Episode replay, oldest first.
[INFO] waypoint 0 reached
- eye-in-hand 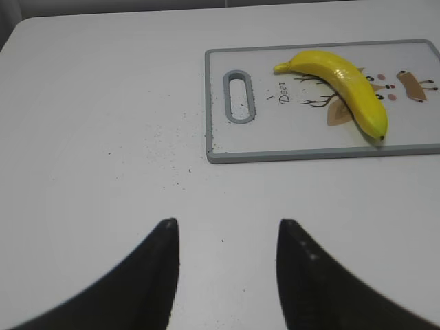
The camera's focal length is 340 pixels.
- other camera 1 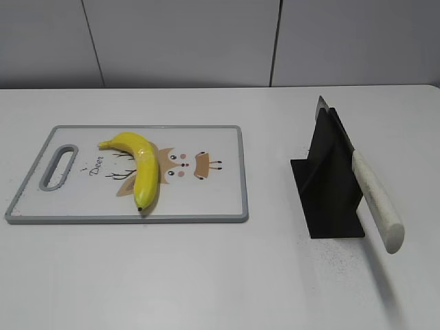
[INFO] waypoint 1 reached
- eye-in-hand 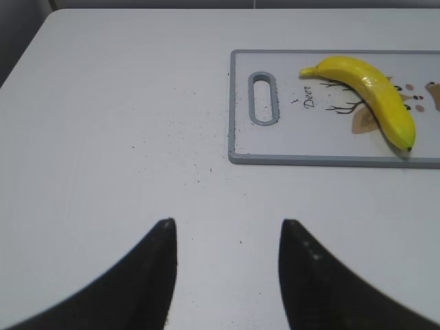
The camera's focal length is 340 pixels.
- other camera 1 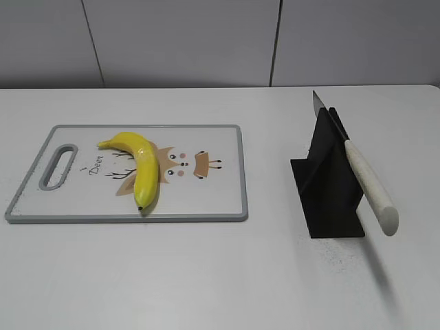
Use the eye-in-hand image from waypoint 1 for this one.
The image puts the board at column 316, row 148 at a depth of 41.0 centimeters.
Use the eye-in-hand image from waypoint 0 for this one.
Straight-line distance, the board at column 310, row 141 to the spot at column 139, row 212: 21.8 centimeters.
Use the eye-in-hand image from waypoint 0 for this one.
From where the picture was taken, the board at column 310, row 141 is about 41.3 centimeters away.
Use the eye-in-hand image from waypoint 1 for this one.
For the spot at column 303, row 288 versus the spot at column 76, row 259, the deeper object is the spot at column 76, row 259.
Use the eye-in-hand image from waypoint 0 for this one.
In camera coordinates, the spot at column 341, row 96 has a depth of 45.7 centimeters.
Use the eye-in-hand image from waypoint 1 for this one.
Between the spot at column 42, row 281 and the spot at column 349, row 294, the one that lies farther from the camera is the spot at column 42, row 281.
